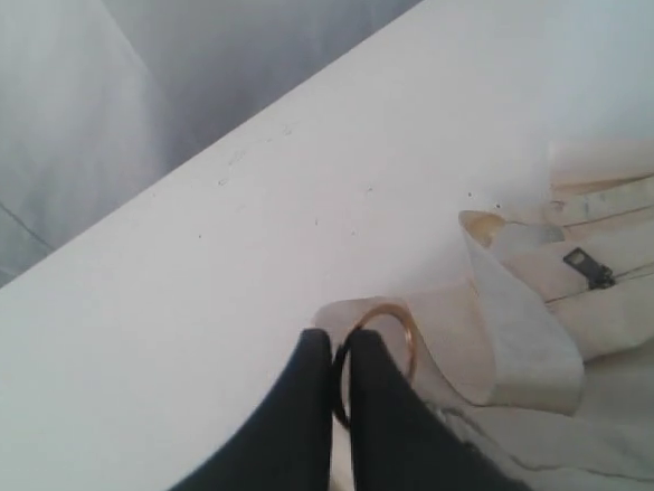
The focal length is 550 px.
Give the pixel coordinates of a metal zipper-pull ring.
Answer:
(410,333)

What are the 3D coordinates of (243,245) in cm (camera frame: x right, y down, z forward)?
(-6.5, 0.0, 42.6)

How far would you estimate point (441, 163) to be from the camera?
0.439 m

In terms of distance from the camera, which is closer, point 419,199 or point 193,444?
point 193,444

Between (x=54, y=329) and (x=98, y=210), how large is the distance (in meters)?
0.143

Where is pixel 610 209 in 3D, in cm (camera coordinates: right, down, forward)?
(19.3, -2.4, 37.5)

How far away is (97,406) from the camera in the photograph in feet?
1.244

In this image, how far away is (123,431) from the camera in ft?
1.209

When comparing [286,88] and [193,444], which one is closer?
[193,444]

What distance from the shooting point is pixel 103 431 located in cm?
37.0

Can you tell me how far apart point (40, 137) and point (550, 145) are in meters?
0.390

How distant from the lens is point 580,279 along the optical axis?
29.1 centimetres

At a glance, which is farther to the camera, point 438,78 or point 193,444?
point 438,78

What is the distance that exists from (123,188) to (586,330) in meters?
0.413

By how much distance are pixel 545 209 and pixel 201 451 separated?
28.0cm

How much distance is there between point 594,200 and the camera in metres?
0.380

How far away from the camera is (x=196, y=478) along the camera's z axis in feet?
0.222

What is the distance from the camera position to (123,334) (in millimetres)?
402
